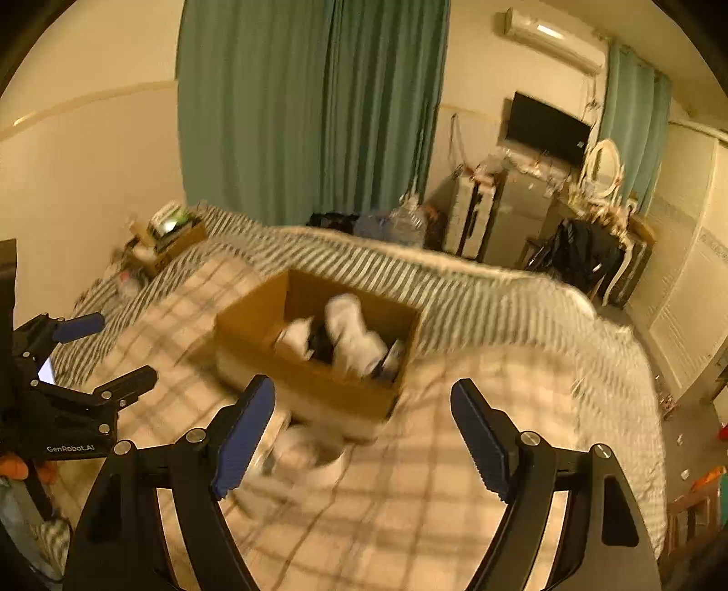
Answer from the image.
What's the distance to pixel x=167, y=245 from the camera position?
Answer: 554 mm
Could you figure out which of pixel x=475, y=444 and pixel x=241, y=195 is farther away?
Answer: Pixel x=241, y=195
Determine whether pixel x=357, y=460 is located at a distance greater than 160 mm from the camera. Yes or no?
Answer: Yes
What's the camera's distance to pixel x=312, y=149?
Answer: 1966 mm
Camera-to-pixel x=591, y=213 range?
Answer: 1081 mm
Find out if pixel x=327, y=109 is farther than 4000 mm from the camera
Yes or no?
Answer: No
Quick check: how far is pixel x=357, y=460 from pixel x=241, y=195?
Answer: 1385 mm
